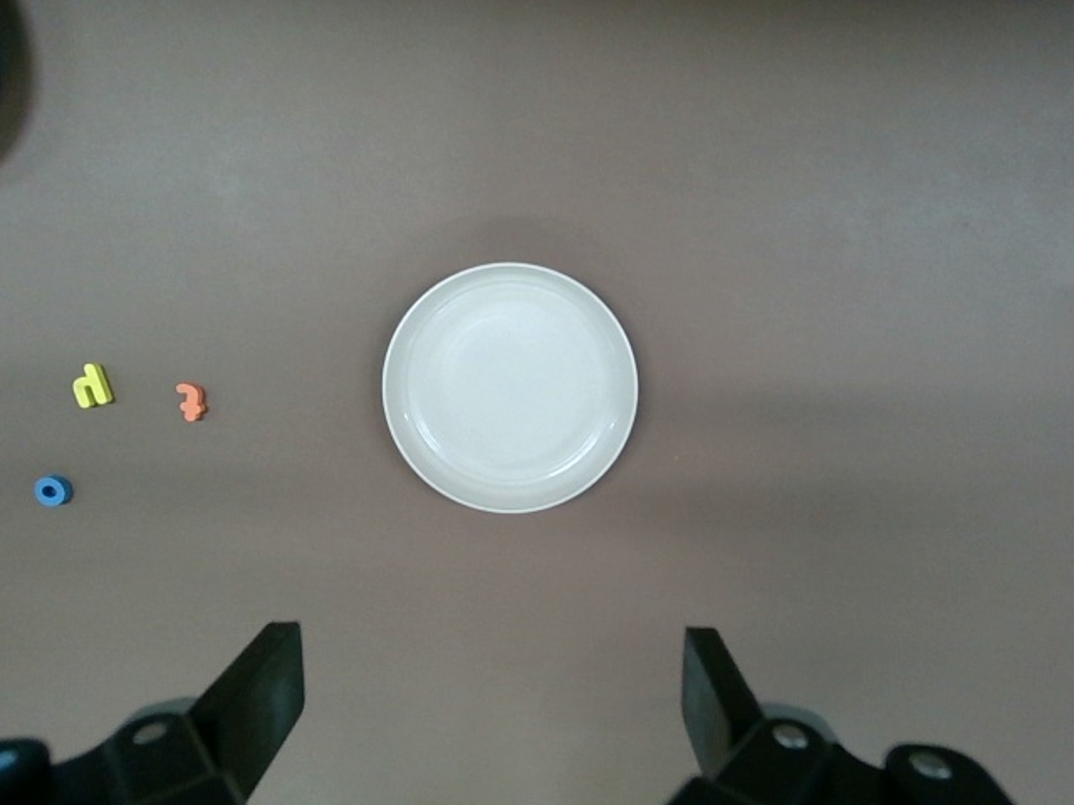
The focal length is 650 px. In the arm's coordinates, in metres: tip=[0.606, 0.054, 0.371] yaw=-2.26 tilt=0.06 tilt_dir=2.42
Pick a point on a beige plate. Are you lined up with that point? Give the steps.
Beige plate: at (512, 386)
Spot straight below the gripper: (524, 399)
Error right in the image ≈ -0.009 m
Error up in the image ≈ 0.011 m
Image right, in the arm's axes = (cos(yaw), sin(yaw)) = (cos(-2.26), sin(-2.26)) = (-0.636, -0.772)
Image up, in the arm's axes = (-sin(yaw), cos(yaw)) = (0.772, -0.636)
Move = error right * image right + error up * image up = -0.009 * (-0.636, -0.772) + 0.011 * (0.772, -0.636) = (0.014, 0.000) m
Target = tip + move = (0.606, 0.054) + (0.014, 0.000) = (0.620, 0.054) m
Length of the move = sqrt(0.014^2 + 0.000^2) = 0.014 m
Lined up (within 0.02 m)? 0.014 < 0.02, so yes
